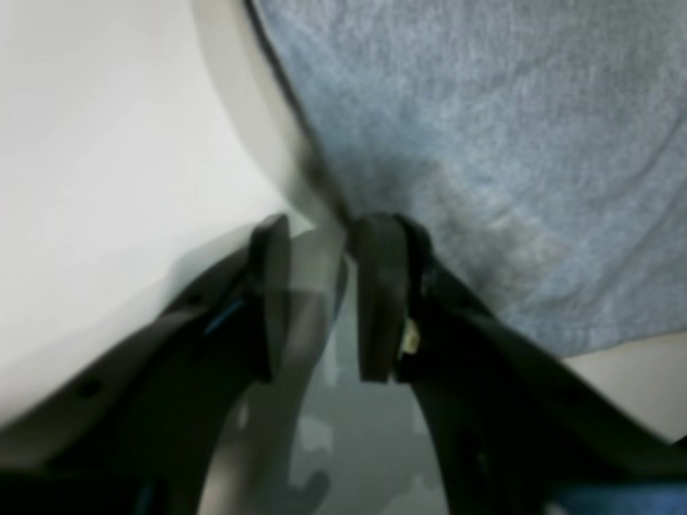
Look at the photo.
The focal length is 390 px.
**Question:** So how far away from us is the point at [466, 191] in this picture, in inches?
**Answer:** 6.5

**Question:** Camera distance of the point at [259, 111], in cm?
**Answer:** 12.3

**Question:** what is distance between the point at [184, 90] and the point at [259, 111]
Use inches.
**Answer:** 0.9

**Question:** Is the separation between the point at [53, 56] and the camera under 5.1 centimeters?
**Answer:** No

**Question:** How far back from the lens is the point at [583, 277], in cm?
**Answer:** 20.0

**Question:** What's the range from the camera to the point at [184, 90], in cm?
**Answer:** 11.3

